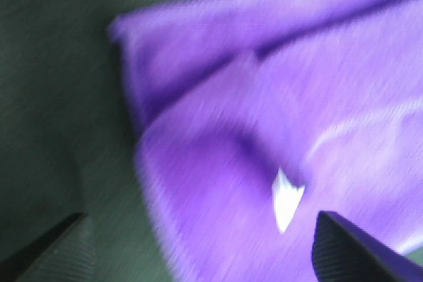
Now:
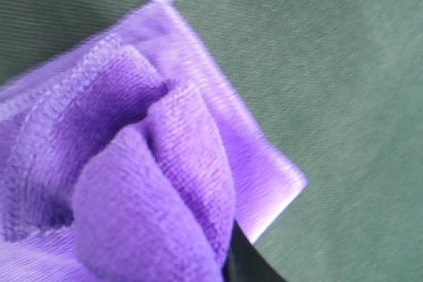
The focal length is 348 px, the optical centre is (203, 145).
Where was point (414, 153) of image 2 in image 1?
out of view
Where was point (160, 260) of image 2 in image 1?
moved
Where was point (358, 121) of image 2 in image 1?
out of view
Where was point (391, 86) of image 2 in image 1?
out of view
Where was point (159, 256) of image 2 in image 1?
moved
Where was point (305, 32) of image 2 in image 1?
out of view
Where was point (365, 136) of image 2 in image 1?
out of view
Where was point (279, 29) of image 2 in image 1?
out of view
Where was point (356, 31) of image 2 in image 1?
out of view
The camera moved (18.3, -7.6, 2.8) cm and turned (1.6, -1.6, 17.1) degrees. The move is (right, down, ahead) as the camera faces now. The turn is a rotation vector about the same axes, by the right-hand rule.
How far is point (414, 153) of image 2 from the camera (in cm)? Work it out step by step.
Same point in image 1: out of view, so can't triangulate
Depth ≈ 27.3 cm
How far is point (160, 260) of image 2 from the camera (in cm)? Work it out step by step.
Same point in image 1: it moved, so can't triangulate
Depth ≈ 6.9 cm
